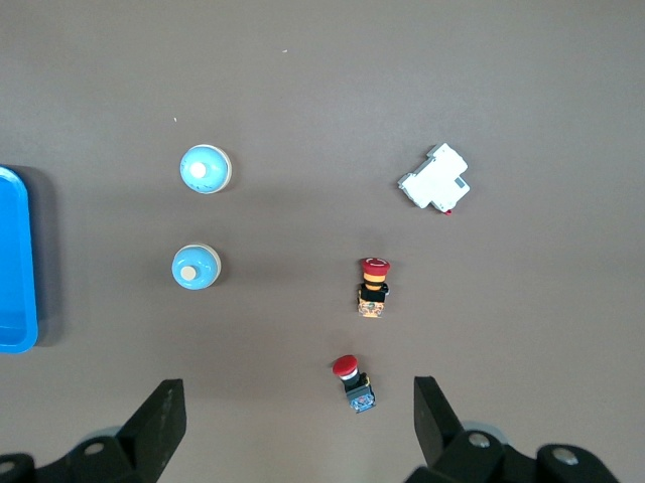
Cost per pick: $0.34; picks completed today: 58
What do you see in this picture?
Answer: A plain grey surface holds two round blue objects with white rims, a white device, two small red-topped switches and part of a blue tray, with dark gripper fingers at the bottom.
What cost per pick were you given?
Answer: $0.34 per pick
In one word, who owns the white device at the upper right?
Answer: Unknown
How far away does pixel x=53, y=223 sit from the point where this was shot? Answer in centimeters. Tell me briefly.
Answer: The scene depth at pixel x=53, y=223 is 54.0 cm.
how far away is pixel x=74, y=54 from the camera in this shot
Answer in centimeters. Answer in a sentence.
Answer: The distance from the camera to pixel x=74, y=54 comes out to 49.3 cm.
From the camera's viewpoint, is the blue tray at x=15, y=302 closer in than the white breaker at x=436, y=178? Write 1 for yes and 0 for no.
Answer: 0
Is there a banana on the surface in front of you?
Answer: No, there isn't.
